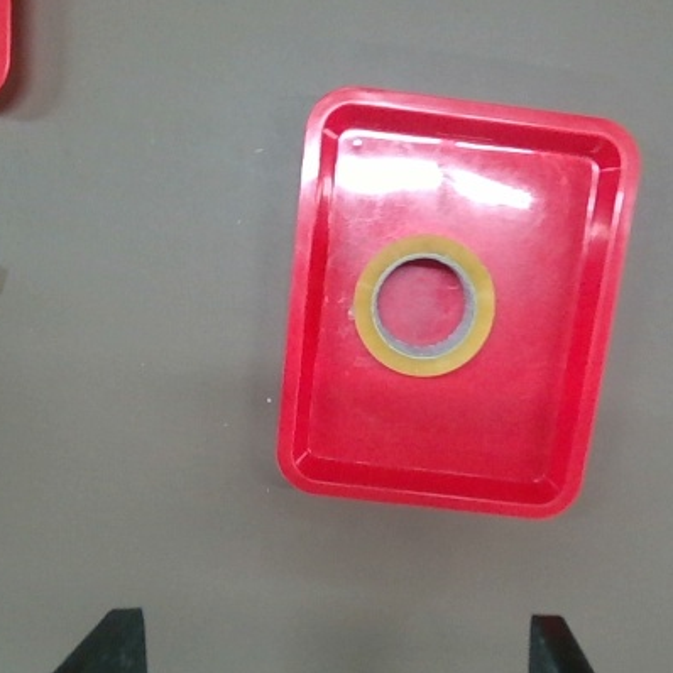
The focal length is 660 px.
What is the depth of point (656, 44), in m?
0.520
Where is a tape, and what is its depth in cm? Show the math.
Pixel: (437, 359)
Opposite edges: (424, 235), (424, 376)
Apparent size = 376 − 235 = 141 px
Real size ≈ 11.6 cm
Distance from the camera = focal length × real size / apparent size = 660 × 11.6 / 141 = 54.3 cm
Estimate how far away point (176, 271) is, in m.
0.557
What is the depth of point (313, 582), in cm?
61.4
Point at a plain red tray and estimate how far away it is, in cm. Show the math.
Pixel: (530, 190)
Opposite edges: (432, 505), (478, 103)
Apparent size = √((478 − 432)² + (505 − 103)²) = 405 px
Real size ≈ 32.8 cm
Distance from the camera = focal length × real size / apparent size = 660 × 32.8 / 405 = 53.5 cm
